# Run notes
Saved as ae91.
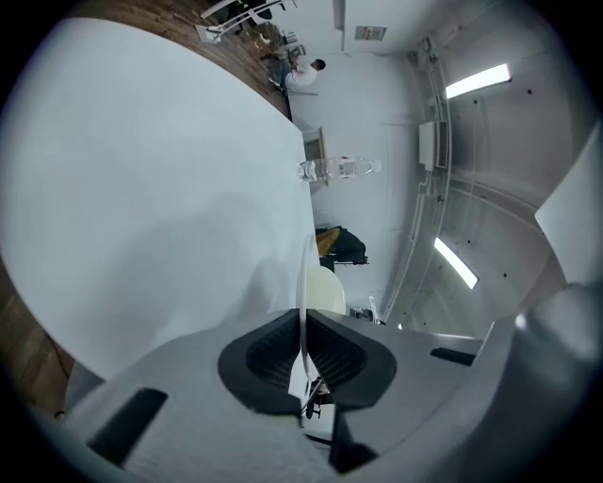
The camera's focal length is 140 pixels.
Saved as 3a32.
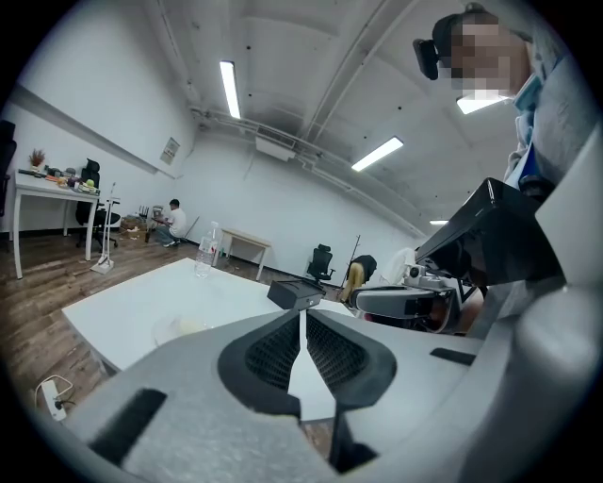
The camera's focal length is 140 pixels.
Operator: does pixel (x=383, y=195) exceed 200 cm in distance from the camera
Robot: Yes.
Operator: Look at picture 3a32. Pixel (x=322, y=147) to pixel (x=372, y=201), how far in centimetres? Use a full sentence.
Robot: The direct distance between pixel (x=322, y=147) and pixel (x=372, y=201) works out to 195 cm.
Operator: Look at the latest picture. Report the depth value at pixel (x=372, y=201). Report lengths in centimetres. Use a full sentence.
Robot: Relative to the camera, pixel (x=372, y=201) sits at a depth of 350 cm.
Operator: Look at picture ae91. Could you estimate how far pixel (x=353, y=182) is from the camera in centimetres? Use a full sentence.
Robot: The depth at pixel (x=353, y=182) is 297 cm.
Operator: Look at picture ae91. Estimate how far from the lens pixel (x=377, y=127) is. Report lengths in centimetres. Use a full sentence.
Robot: The distance between the lens and pixel (x=377, y=127) is 231 cm.
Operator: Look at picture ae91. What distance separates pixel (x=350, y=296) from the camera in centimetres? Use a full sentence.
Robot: The camera is separated from pixel (x=350, y=296) by 465 cm.
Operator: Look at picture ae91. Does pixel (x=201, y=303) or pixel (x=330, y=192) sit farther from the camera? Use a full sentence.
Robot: Of pixel (x=201, y=303) and pixel (x=330, y=192), the camera is farther from pixel (x=330, y=192).
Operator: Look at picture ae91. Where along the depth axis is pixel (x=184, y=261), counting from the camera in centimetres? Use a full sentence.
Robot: The camera sees pixel (x=184, y=261) at a depth of 7 cm.
